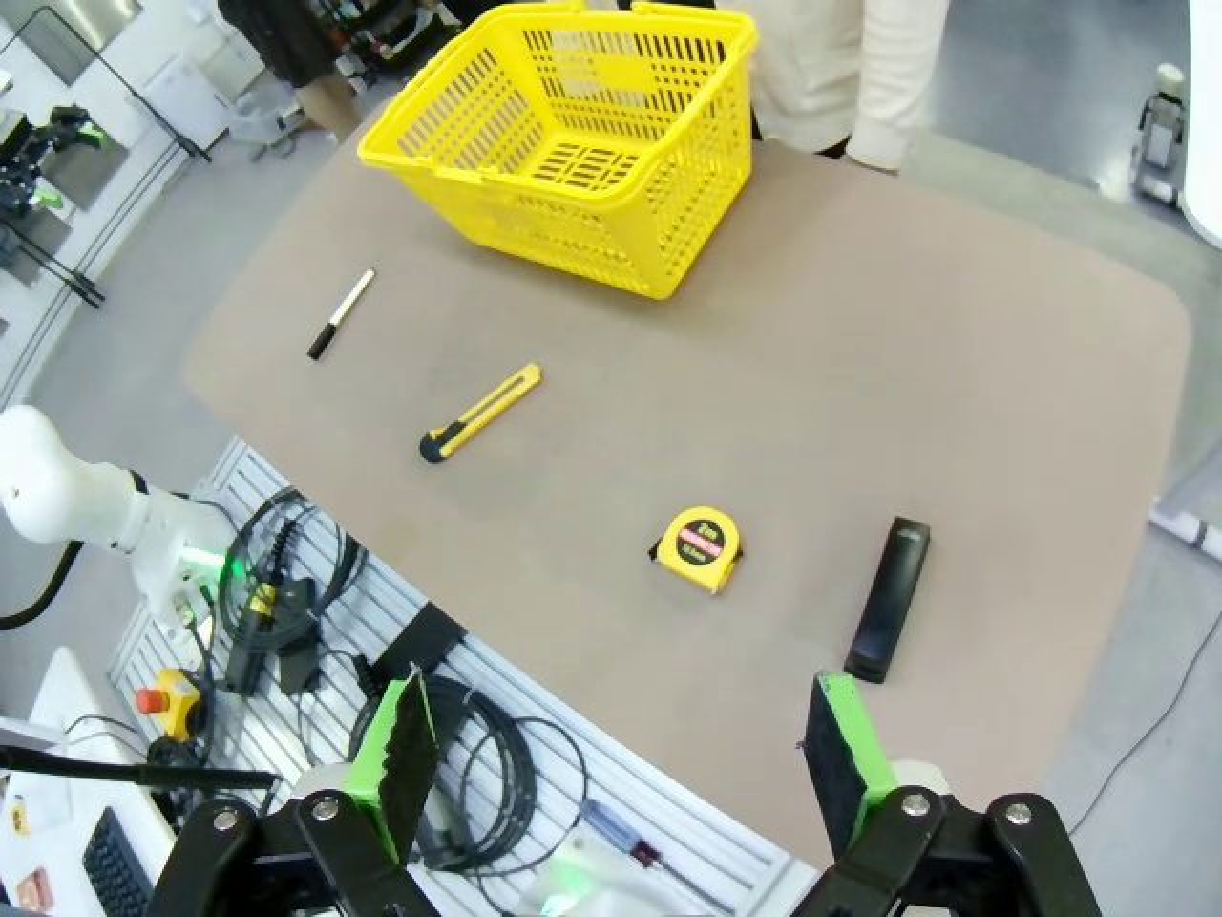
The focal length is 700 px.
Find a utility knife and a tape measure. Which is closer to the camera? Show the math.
Utility knife: pixel (478, 411), depth: about 67.2 cm
Tape measure: pixel (701, 547), depth: about 53.4 cm
Compare the depths: 53.4 < 67.2
Closer: tape measure
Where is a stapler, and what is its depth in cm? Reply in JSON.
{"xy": [888, 598], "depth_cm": 45.3}
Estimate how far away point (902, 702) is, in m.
0.462
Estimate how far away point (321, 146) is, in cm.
273.6
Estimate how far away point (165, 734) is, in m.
0.794
